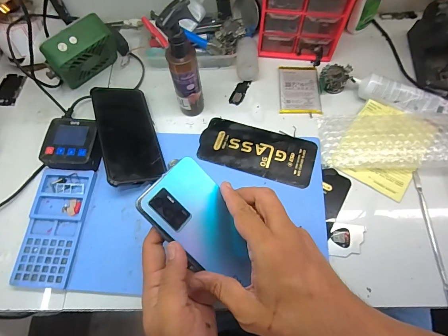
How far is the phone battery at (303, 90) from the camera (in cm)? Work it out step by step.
Edge pixels: (299, 67), (299, 113)
Actual size: about 7.5 cm
Size in the image = 113 - 67 = 46 px
Focal length: about 290 px
Distance = focal length * actual size / size in the image = 290 * 7.5 / 46 = 47.3 cm
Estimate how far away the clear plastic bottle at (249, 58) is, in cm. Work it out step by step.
Edge pixels: (245, 36), (248, 81)
Actual size: about 7.3 cm
Size in the image = sqrt((248 - 245)^2 + (81 - 36)^2) = 45 px
Distance = focal length * actual size / size in the image = 290 * 7.3 / 45 = 47.0 cm
